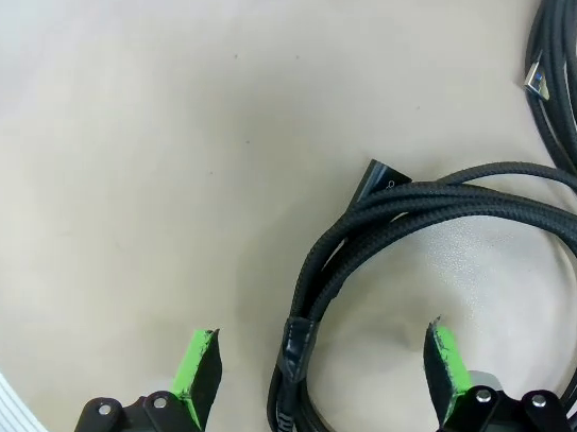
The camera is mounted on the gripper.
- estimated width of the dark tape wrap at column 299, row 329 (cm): 1.1
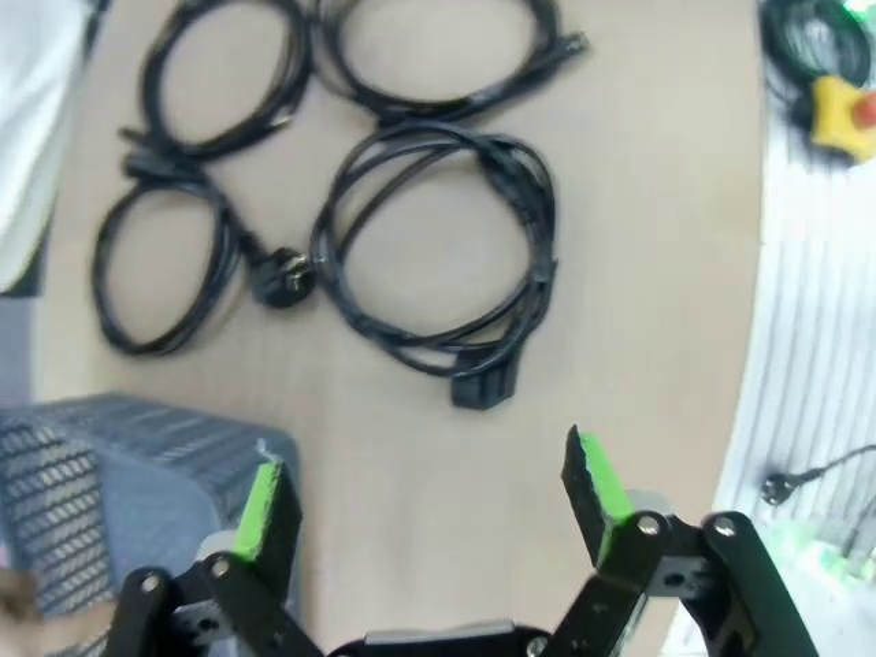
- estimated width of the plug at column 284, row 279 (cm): 4.3
